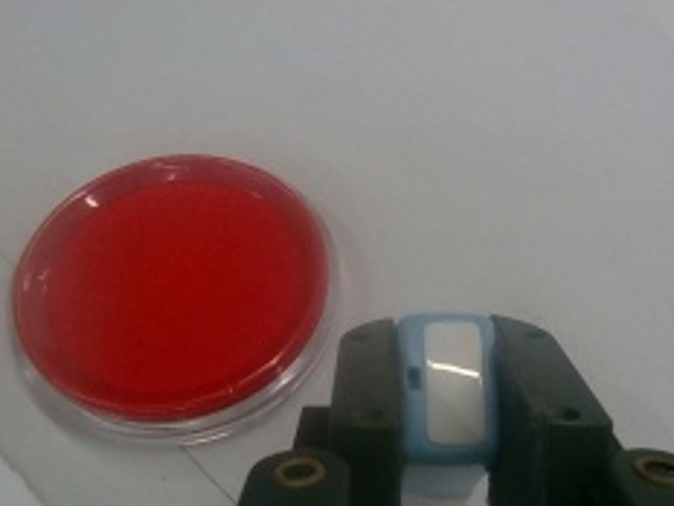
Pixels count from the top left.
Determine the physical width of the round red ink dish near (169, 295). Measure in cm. About 7.5 centimeters.
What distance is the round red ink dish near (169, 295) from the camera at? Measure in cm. About 15.3 centimeters.
